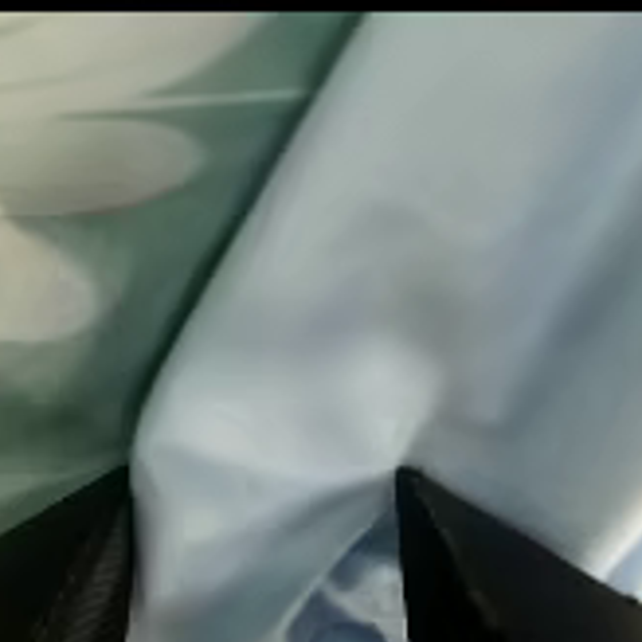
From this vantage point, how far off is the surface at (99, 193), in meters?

That's 0.126 m.

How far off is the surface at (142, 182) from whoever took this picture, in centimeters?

That's 13.0 cm.

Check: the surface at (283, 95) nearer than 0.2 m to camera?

Yes.

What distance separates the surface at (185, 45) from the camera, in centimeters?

Estimated at 12.0 cm.

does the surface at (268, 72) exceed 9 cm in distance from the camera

Yes.

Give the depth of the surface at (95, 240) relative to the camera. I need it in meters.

That's 0.130 m.

